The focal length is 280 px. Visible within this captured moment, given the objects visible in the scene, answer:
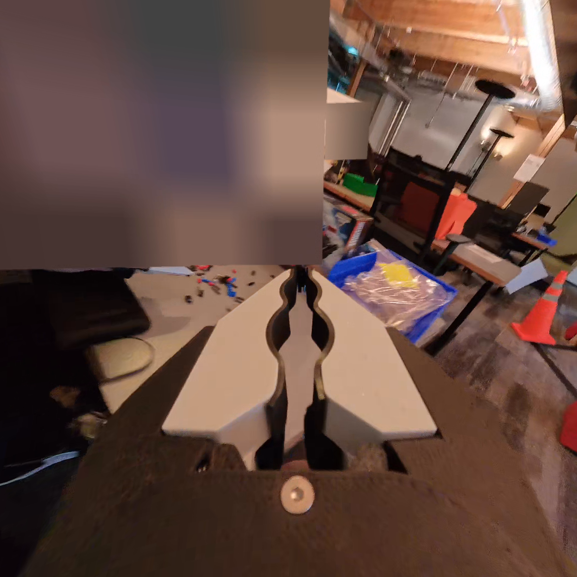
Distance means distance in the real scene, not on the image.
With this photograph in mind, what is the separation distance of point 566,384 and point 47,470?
3264 mm

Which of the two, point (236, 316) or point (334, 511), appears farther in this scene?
point (236, 316)

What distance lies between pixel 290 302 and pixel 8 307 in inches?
19.51

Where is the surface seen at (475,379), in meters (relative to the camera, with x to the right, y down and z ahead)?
(1.279, 0.625, 1.850)

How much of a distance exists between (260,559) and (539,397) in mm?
2712

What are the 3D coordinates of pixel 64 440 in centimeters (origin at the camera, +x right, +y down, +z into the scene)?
(-25.3, 17.4, 32.6)

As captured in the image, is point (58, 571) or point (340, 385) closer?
point (58, 571)

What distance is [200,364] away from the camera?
0.080 m

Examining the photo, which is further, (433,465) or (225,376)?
(225,376)

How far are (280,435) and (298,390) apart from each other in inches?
3.26

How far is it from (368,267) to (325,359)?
0.663m

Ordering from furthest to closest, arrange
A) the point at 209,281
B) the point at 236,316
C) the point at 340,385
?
the point at 209,281 > the point at 236,316 > the point at 340,385

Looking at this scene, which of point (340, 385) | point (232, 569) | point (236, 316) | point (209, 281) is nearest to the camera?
point (232, 569)

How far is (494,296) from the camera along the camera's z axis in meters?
3.586

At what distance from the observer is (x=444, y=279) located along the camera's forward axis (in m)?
3.439

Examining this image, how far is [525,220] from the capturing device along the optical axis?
11.831ft

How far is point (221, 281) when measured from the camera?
566 millimetres

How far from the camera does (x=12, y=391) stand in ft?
1.152

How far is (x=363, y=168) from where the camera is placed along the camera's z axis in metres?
2.640

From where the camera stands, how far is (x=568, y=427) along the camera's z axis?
1.584 meters

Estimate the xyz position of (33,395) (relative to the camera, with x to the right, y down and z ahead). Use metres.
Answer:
(-0.304, 0.129, 0.348)

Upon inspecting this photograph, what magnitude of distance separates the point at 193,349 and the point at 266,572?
0.057 m

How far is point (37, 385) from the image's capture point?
35.2cm
